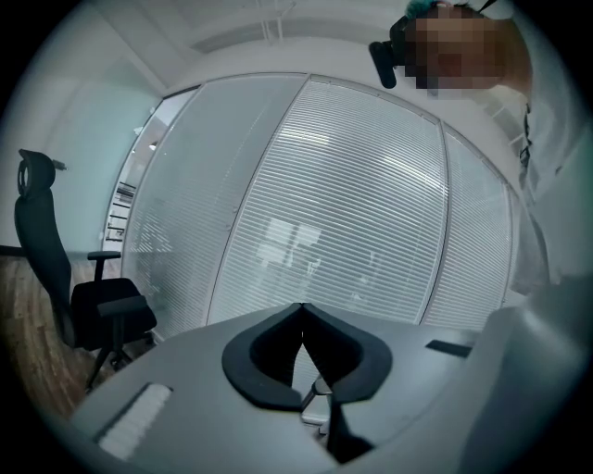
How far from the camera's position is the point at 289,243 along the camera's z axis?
25.37 inches

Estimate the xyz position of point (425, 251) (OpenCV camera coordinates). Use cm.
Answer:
(66.8, 7.5, 57.7)

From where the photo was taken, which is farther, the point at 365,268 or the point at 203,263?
the point at 203,263

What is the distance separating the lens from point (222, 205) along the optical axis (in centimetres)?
68.1

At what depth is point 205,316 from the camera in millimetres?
622

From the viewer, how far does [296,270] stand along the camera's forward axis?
2.068 ft

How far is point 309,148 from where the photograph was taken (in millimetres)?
677

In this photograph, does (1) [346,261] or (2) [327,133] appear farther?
(2) [327,133]

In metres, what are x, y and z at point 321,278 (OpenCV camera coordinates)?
(0.106, 0.189, 0.618)

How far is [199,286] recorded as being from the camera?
0.655 metres

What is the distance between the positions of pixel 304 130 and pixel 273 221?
0.568m

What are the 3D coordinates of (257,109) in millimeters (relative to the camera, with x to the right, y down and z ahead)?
(-276, -865, 730)

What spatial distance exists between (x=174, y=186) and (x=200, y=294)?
724 mm

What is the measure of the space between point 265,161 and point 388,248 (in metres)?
0.772

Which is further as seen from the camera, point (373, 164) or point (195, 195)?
point (195, 195)

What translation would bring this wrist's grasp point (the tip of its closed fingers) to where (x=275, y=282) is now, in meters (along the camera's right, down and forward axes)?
(-0.113, 0.164, 0.525)

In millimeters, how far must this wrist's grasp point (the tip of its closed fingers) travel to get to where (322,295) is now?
556

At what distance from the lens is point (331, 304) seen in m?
0.602

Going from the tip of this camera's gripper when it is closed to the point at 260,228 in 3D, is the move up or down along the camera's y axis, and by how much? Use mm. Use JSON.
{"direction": "up", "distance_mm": 96}

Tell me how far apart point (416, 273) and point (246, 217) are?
91.7cm

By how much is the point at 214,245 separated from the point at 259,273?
28.4 cm

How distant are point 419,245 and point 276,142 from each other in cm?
95.2

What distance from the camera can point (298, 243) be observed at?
640 millimetres

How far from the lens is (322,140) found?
2.214 ft

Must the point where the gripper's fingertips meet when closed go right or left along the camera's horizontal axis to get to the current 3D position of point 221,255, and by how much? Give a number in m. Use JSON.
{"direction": "left", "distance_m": 0.392}
